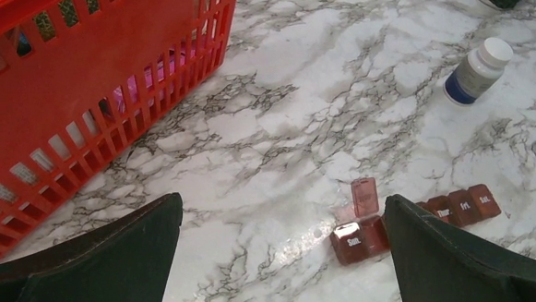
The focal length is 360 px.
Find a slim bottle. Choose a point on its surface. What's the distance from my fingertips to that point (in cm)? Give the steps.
Where the fingertips would meet: at (282, 204), depth ≈ 14.9 cm
Slim bottle: at (481, 68), depth ≈ 44.8 cm
Forward = object depth − fingertip depth = 44.8 − 14.9 = 29.9 cm
Right of the fingertips ≈ 23.5 cm
Down from the fingertips ≈ -13.1 cm
Total distance = √(forward² + right² + down²) = √(29.9² + 23.5² + (-13.1)²) = 40.2 cm
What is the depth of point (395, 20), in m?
0.562
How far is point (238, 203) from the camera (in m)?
0.378
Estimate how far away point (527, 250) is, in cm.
41.6
